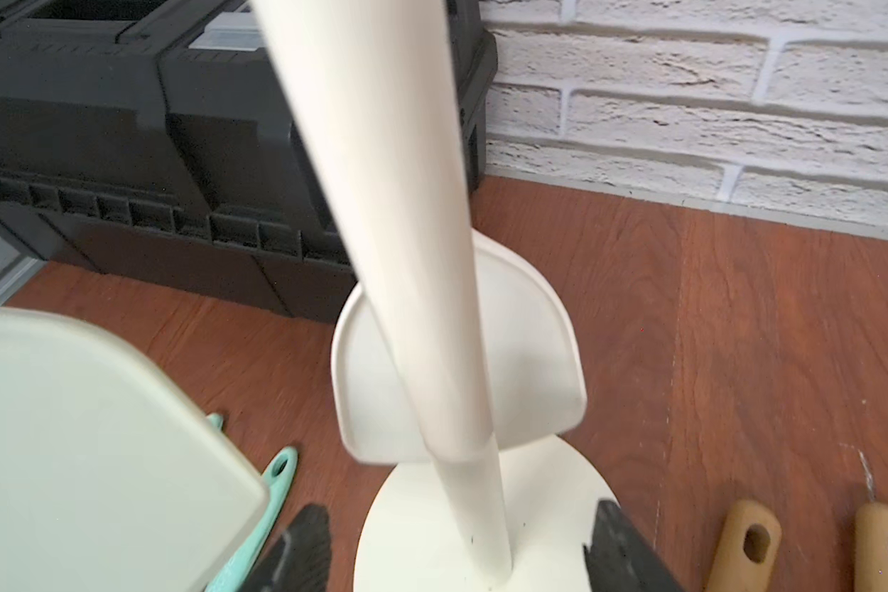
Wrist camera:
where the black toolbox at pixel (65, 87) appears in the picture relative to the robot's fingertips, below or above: above
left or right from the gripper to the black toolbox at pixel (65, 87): left
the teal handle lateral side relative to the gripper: left
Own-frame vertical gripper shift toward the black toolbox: up
